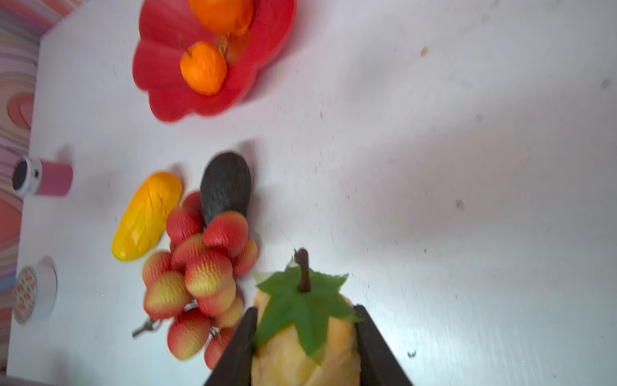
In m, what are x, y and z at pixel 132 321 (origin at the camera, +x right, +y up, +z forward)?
(-0.249, -0.170, 0.329)

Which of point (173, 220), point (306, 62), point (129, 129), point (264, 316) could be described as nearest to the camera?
point (264, 316)

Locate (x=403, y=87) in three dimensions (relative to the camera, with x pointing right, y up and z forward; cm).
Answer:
(9.2, 9.6, 22.6)

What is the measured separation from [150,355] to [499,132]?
1.501ft

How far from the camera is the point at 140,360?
1.033 feet

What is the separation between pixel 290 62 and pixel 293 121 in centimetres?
7.2

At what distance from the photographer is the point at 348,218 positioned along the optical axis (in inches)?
9.14

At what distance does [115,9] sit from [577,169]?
2.363ft

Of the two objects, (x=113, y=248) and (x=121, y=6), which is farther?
(x=121, y=6)

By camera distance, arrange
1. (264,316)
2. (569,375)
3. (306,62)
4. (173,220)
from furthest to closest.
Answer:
(306,62), (173,220), (569,375), (264,316)

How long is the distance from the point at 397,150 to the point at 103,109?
51.5cm

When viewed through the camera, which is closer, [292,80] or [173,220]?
[173,220]

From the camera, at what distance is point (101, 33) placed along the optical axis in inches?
17.95

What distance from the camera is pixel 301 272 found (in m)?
0.094

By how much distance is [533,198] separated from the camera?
182 mm

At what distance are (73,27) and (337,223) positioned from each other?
0.727 meters

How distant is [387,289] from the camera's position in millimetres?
212

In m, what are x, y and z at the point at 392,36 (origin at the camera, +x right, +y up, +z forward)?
(0.085, 0.150, 0.236)

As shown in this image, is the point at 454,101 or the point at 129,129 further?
the point at 129,129

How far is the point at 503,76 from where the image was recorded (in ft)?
0.647

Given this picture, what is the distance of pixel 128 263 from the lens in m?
0.347

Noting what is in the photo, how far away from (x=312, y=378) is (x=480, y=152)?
20.9 cm

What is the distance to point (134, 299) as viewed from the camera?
333 millimetres
